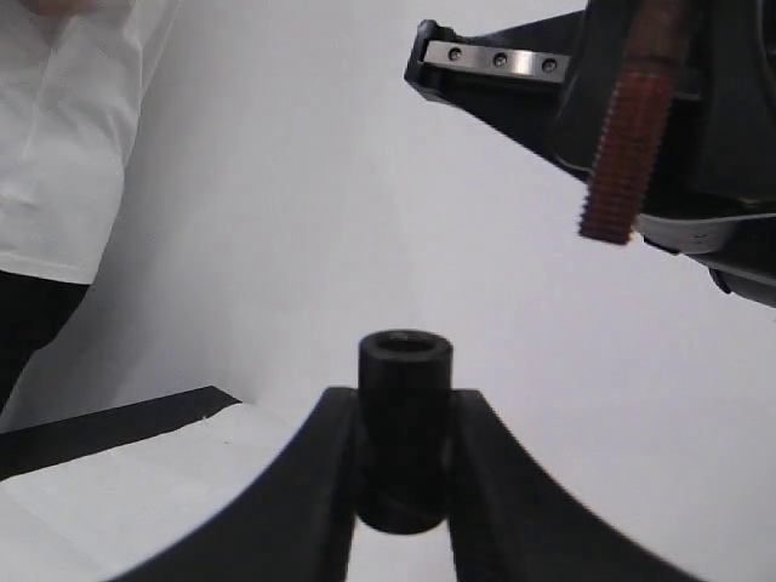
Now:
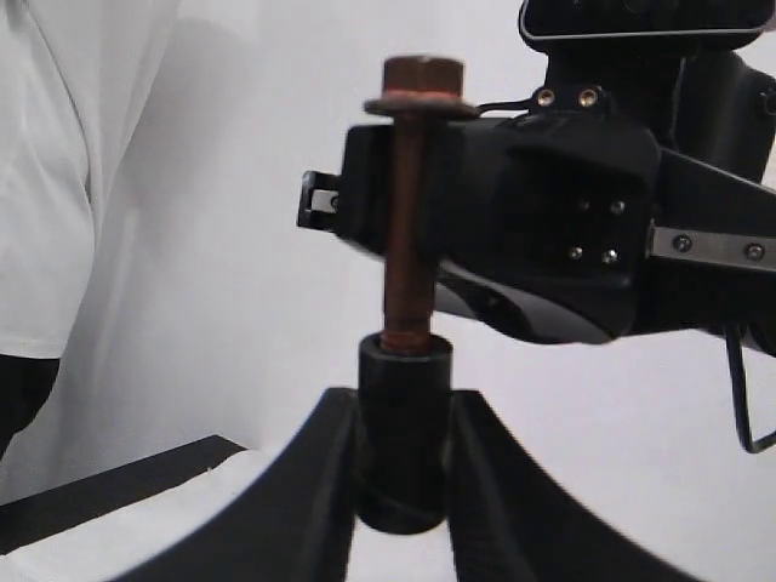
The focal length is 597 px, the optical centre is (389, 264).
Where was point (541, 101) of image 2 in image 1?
moved
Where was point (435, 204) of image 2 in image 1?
moved
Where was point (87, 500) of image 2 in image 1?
[84, 436]
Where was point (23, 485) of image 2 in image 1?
[18, 420]
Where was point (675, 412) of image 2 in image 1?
[672, 399]
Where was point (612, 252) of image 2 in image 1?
moved
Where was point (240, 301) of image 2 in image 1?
[247, 255]
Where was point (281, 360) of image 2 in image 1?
[284, 318]
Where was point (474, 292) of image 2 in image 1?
moved
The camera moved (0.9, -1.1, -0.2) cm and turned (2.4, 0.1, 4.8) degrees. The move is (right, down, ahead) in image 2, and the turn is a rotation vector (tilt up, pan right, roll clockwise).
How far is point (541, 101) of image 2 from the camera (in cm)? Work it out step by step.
Match in image 1: it moved, so can't triangulate
Depth ≈ 17.2 cm
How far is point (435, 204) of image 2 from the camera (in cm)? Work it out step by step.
Match in image 1: it moved, so can't triangulate
Depth ≈ 10.1 cm
